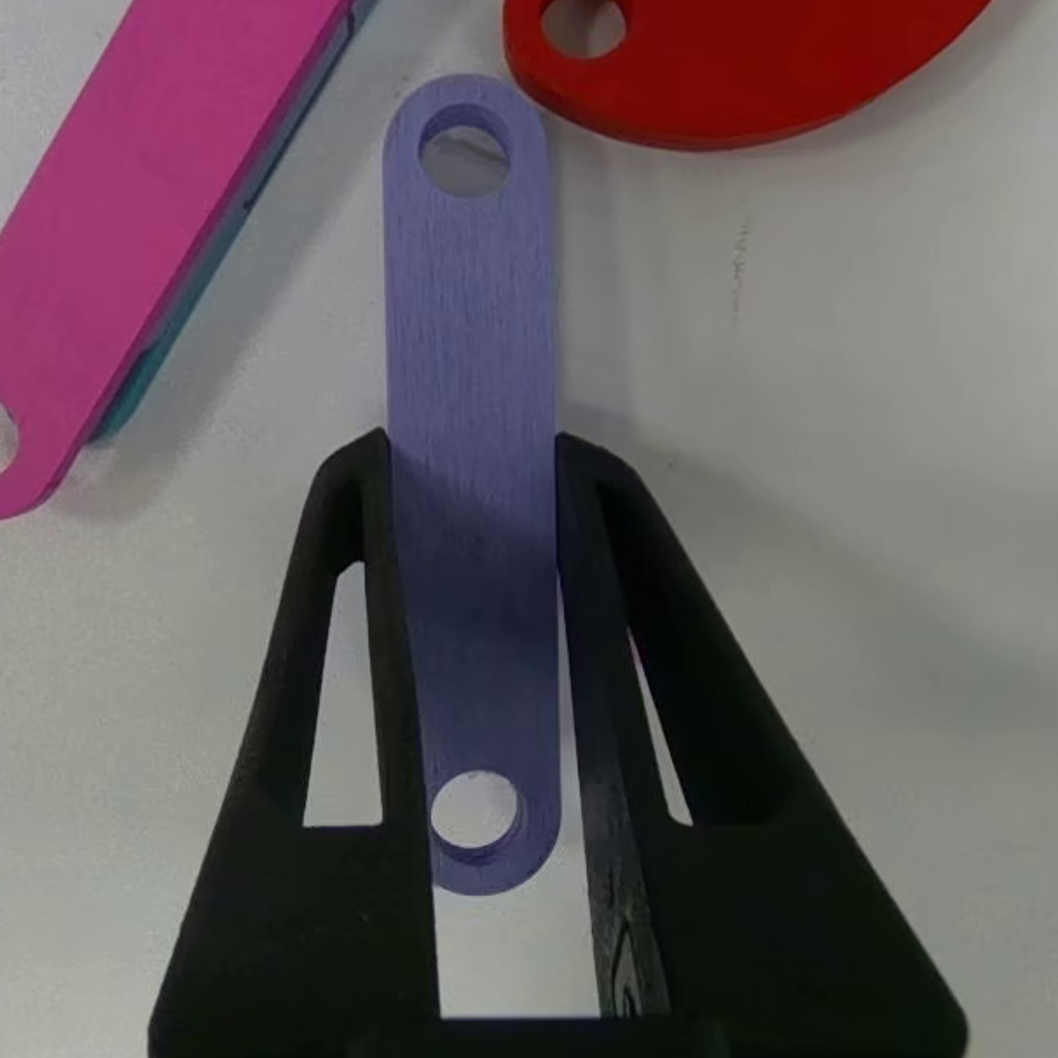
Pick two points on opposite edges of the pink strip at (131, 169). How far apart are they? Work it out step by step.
True size ≈ 2.0 cm
Endpoints: (61, 129), (219, 219)
Size in the image = √((219 - 61)² + (219 - 129)²) = 182 px
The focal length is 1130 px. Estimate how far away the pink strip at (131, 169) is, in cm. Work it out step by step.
Depth = focal length × true size / size in the image = 1130 × 2.0 / 182 = 12.4 cm
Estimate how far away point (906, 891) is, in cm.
13.7
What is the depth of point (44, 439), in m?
0.129
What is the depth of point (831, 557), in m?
0.133
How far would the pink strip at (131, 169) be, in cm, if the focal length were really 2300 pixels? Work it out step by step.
Depth = focal length × true size / size in the image = 2300 × 2.0 / 182 = 25.3 cm
